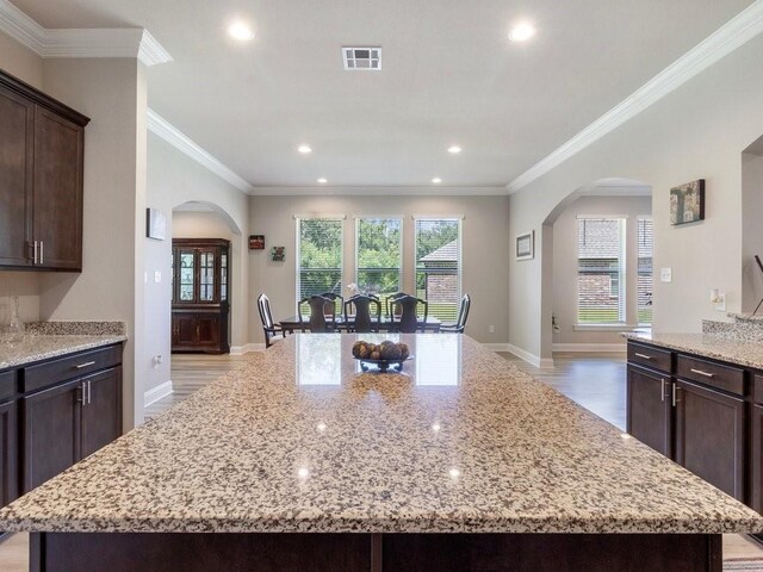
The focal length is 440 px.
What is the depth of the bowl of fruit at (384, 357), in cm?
171.2
